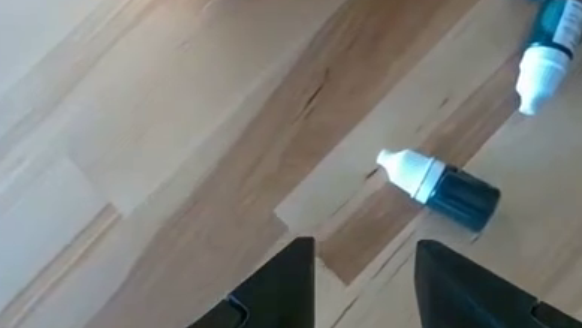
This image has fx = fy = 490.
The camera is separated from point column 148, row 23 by 23.3 centimeters.
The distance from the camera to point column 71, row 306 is 21.2 centimeters.
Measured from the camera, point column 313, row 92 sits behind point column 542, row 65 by 3.0 centimeters.
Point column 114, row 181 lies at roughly 22.0 centimeters from the camera.
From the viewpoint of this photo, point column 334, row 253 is 19.8 centimeters away.
